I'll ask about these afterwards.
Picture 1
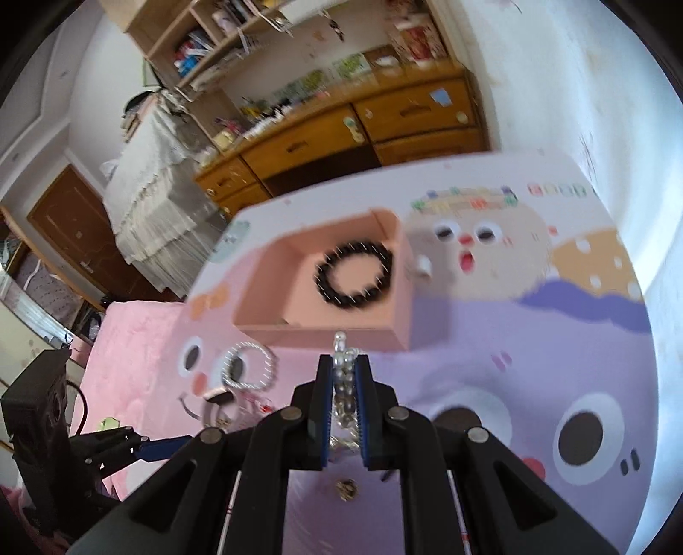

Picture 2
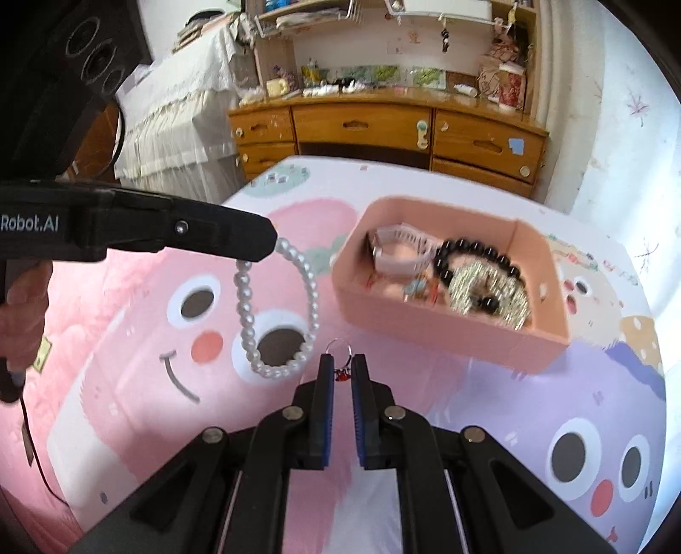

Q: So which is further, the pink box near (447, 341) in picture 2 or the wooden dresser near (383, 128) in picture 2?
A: The wooden dresser.
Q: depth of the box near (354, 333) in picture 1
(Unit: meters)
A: About 0.193 metres.
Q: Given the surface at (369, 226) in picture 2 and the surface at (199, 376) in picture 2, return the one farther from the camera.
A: The surface at (369, 226) in picture 2.
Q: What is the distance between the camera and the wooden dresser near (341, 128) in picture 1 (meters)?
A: About 0.690 metres.
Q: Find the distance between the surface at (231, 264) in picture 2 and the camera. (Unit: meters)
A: About 0.268 metres.
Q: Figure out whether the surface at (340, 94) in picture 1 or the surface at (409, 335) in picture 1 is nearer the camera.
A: The surface at (409, 335) in picture 1.
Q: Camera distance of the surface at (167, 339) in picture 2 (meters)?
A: About 0.210 metres.
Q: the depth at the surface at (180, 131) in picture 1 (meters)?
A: About 0.944 metres.
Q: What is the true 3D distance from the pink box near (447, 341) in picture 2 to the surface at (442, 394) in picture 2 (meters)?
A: About 0.037 metres.
